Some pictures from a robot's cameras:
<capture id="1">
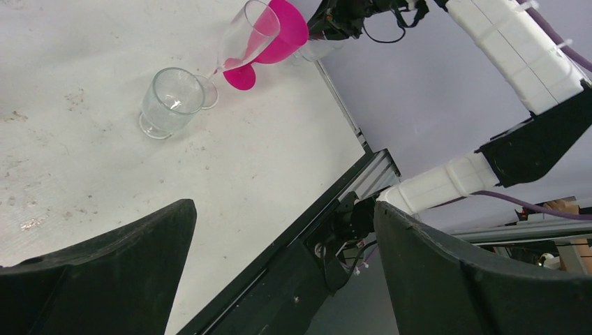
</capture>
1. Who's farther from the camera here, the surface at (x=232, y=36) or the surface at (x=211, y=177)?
the surface at (x=211, y=177)
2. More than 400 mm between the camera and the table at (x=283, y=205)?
yes
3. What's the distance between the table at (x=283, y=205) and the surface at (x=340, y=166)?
203 mm
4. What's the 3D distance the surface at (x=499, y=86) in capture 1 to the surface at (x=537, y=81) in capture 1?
326 mm
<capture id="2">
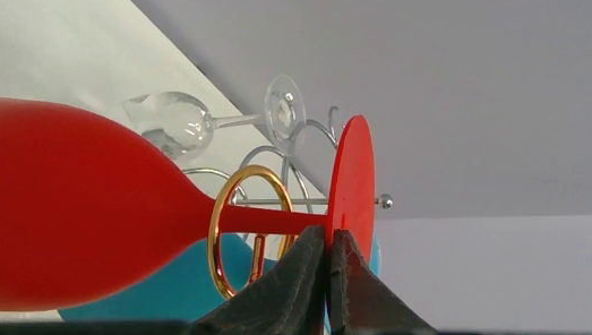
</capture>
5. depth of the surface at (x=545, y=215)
1019 mm
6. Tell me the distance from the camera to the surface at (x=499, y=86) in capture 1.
618 mm
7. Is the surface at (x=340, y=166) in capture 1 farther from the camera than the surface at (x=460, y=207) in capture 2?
no
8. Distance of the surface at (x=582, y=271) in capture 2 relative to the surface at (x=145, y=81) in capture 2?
901 mm
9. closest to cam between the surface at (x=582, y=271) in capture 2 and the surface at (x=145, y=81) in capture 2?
the surface at (x=145, y=81) in capture 2
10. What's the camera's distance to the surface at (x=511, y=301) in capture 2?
988 mm
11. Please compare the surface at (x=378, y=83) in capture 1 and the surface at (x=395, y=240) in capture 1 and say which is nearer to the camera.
the surface at (x=395, y=240) in capture 1
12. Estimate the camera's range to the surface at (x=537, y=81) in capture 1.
338 mm
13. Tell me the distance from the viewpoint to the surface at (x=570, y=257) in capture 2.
971 mm
